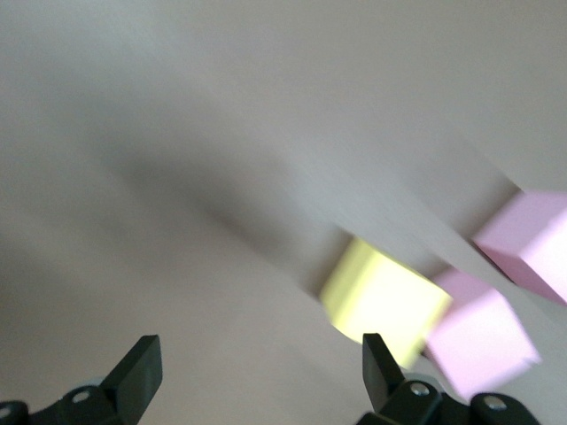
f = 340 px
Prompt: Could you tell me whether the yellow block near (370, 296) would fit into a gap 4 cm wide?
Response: No.

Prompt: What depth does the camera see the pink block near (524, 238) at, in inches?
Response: Around 9.8 in.

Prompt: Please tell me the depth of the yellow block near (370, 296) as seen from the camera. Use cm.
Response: Around 24.5 cm.

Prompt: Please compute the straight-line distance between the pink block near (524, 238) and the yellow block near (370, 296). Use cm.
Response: Around 12.2 cm.

